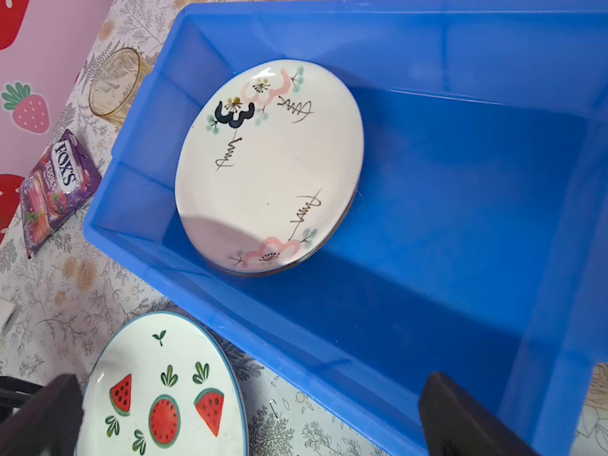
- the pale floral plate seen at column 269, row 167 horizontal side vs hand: Right
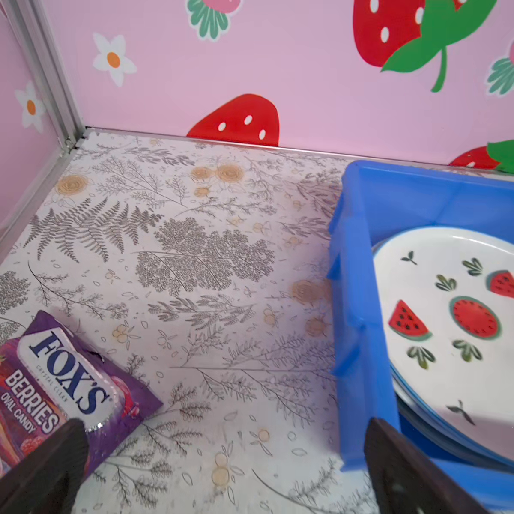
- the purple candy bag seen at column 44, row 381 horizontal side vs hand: Left
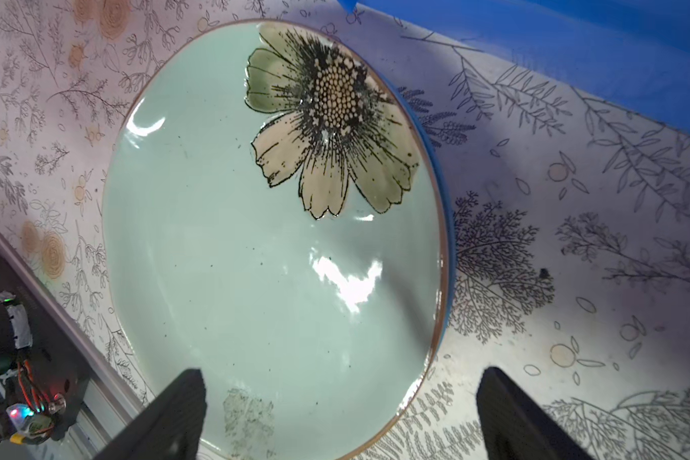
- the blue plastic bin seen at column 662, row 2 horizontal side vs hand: Right
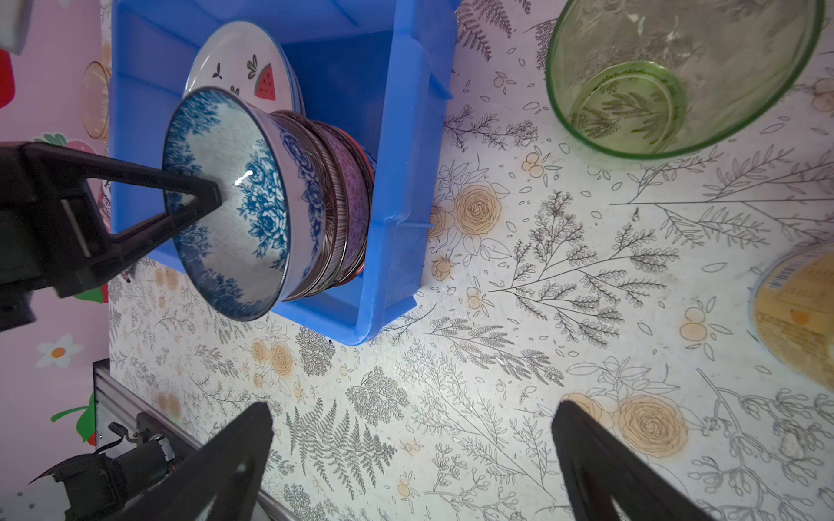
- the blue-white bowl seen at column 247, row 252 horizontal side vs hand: Left
